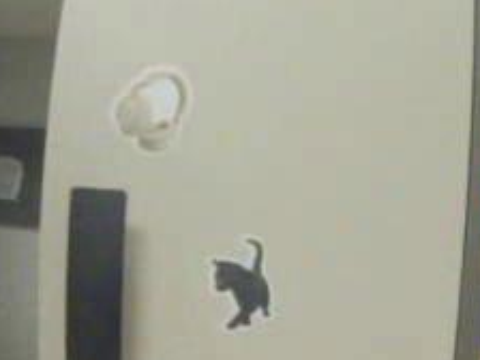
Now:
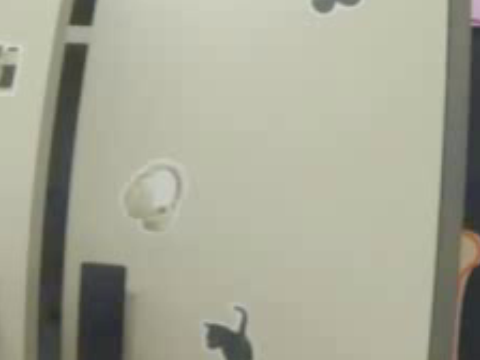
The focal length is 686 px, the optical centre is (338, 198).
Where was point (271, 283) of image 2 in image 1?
[287, 213]
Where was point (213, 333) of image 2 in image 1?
[222, 272]
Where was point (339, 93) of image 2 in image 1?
[360, 6]
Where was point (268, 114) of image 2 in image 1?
[283, 28]
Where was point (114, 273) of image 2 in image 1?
[111, 200]
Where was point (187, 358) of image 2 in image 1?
[195, 302]
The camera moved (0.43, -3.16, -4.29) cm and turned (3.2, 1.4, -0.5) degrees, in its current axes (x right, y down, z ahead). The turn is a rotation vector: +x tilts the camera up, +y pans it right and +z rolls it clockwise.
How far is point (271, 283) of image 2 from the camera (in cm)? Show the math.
Match in image 1: (287, 213)
Lens distortion: too large to triangulate
Estimated depth ≈ 44.9 cm
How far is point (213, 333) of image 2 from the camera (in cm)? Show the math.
Match in image 1: (222, 272)
Lens distortion: too large to triangulate
Estimated depth ≈ 44.1 cm
